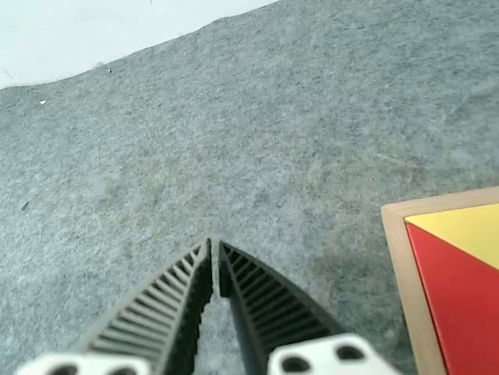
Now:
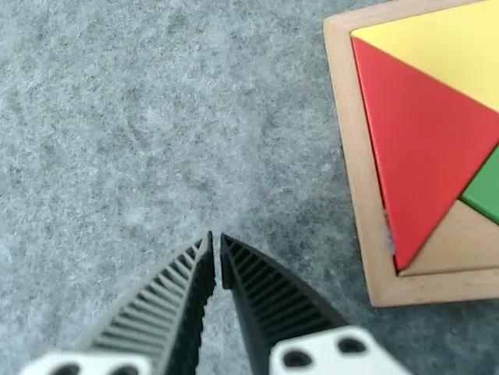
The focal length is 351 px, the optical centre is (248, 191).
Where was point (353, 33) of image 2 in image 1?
[406, 218]
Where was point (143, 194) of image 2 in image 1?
[224, 342]
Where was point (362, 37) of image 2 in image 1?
[414, 222]
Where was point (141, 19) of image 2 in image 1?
[234, 195]
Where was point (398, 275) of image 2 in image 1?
out of view
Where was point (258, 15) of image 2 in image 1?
[326, 199]
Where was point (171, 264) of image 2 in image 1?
on the gripper
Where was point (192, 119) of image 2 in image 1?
hidden
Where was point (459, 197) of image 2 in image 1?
out of view
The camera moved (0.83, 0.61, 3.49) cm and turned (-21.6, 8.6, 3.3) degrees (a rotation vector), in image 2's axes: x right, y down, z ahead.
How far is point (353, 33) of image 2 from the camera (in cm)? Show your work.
In image 1: (406, 218)
Lens distortion: small
With the camera's turn undone = (406, 218) rotated by (21.6, -8.6, -3.3) degrees = (349, 77)
Disparity in y = 77 - 33 = 44 px
Pixels from centre = 77 - 191 = -114 px
Depth = (focal length * move down - pixels from centre * move ahead) / disparity = (351 * 0.61 - (-114) * 3.49) / 44 = (214.11 - (-397.86)) / 44 = 611.97 / 44 = 13.9 cm
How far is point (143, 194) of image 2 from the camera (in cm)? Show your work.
In image 1: (224, 342)
Lens distortion: small
With the camera's turn undone = (224, 342) rotated by (21.6, -8.6, -3.3) degrees = (178, 205)
Disparity in x = 178 - 143 = 35 px
Pixels from centre = 178 - 248 = -70 px
Depth = (focal length * move right - pixels from centre * move ahead) / disparity = (351 * 0.83 - (-70) * 3.49) / 35 = (291.33 - (-244.3)) / 35 = 535.63 / 35 = 15.3 cm
